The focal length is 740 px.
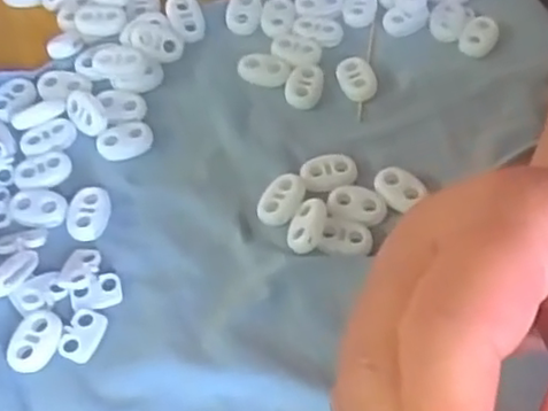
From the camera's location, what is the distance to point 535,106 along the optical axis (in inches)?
11.91

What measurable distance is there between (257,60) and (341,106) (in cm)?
4.2

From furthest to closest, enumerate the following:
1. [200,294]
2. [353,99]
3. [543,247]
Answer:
[353,99] > [200,294] > [543,247]

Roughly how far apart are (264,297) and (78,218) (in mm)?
79

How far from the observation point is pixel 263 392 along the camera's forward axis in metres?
0.247

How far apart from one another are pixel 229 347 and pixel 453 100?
141 millimetres

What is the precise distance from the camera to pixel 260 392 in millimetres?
248

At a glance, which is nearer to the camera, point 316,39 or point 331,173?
point 331,173

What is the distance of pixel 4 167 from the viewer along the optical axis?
0.998 feet

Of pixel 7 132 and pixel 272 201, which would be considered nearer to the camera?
pixel 272 201

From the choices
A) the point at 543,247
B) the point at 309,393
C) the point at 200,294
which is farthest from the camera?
the point at 200,294

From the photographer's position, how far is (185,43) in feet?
1.091

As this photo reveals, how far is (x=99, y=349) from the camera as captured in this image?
26.4cm

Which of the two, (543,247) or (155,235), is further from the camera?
(155,235)

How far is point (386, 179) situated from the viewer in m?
0.284

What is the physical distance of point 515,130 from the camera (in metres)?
0.297

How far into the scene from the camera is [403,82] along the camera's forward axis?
314 millimetres

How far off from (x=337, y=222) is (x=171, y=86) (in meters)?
0.100

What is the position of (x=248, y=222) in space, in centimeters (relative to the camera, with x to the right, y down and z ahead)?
(-0.9, 0.6, 28.3)

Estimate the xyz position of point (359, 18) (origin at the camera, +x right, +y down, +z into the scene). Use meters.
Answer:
(0.038, -0.084, 0.334)

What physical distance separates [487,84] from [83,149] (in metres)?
0.171

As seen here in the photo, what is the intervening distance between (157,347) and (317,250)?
6.6 cm

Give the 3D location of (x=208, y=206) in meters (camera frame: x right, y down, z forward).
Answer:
(-0.025, 0.000, 0.291)
